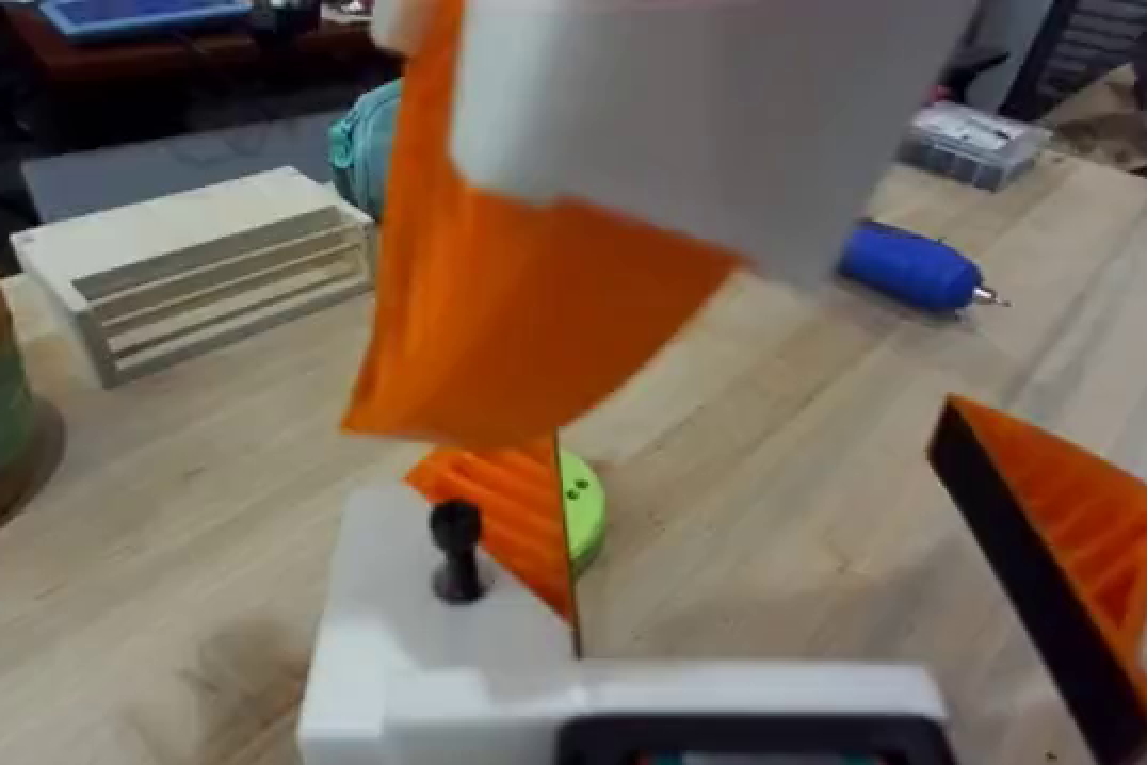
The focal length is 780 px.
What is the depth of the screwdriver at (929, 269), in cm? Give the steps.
Real span ≈ 4.7 cm
Opposite edges: (913, 305), (942, 243)
Apparent span = √((942 − 913)² + (305 − 243)²) = 68 px
Distance from the camera = focal length × real span / apparent span = 780 × 4.7 / 68 = 53.9 cm
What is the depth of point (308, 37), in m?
1.388
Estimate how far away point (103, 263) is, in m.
0.447
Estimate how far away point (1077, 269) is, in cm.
63.5
